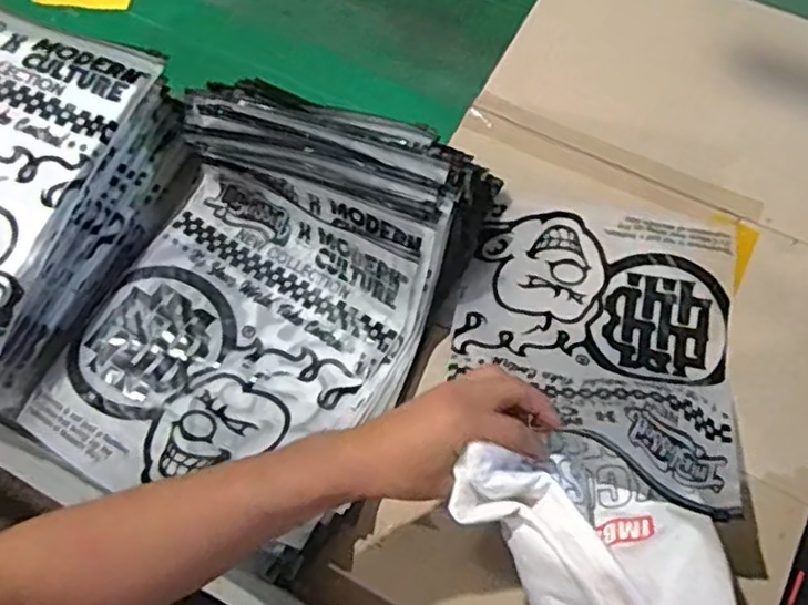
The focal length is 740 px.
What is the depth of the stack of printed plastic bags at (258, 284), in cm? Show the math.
Opposite edges: (316, 103), (115, 488)
True size ≈ 37.6 cm
Size in pixels = sqrt((316 - 115)^2 + (488 - 103)^2) = 434 px
Depth = focal length * true size / size in pixels = 740 * 37.6 / 434 = 64.1 cm
